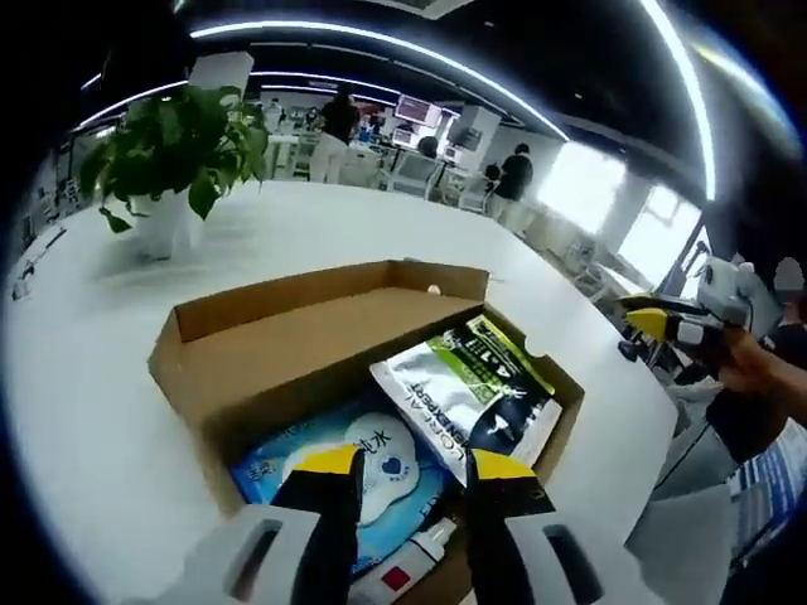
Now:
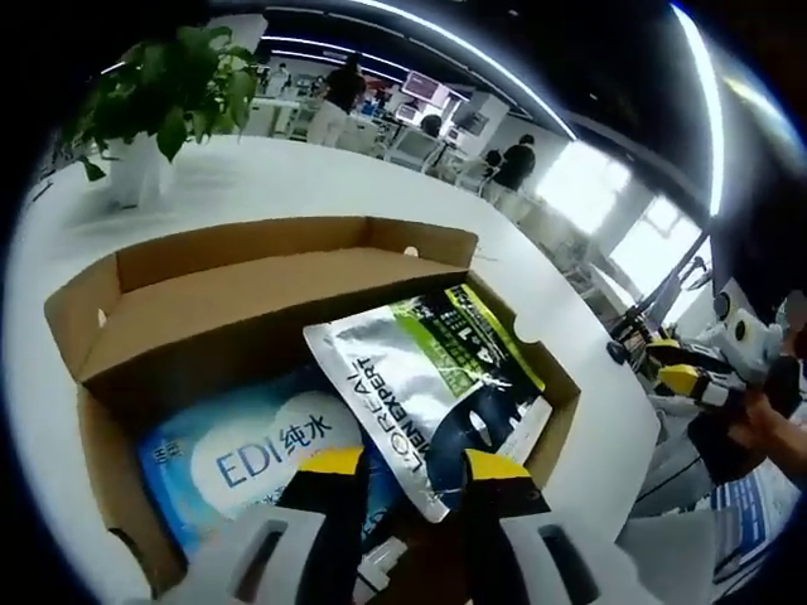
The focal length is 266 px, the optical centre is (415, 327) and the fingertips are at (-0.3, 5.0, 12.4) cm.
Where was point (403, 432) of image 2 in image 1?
[448, 434]
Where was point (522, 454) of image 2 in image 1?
[537, 447]
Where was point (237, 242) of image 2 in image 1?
[281, 294]
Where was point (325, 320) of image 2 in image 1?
[381, 358]
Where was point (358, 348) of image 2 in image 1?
[410, 376]
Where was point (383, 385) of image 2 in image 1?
[431, 401]
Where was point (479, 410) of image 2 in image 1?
[502, 413]
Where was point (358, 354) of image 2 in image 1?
[410, 381]
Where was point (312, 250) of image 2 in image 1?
[345, 294]
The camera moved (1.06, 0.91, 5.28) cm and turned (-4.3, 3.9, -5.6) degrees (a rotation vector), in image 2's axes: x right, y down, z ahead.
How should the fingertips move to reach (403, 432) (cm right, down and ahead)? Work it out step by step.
Same point in image 1: (448, 434)
Lens distortion: too large to triangulate
Estimated depth ≈ 12.5 cm
Right of the camera ≈ -0.6 cm
Down from the camera ≈ 5.2 cm
From the fingertips = (right, down, depth) − fingertips = (-0.6, 5.2, 12.5) − (-0.3, 5.0, 12.4) = (-0.3, 0.2, 0.1) cm
If I closed now, would that point be between the fingertips? yes
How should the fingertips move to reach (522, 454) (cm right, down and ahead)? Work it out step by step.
Same point in image 1: (537, 447)
Lens distortion: too large to triangulate
Estimated depth ≈ 15.0 cm
Right of the camera ≈ 7.0 cm
Down from the camera ≈ 8.3 cm
From the fingertips = (right, down, depth) − fingertips = (7.0, 8.3, 15.0) − (-0.3, 5.0, 12.4) = (7.3, 3.3, 2.6) cm
If I closed now, would that point be between the fingertips? no
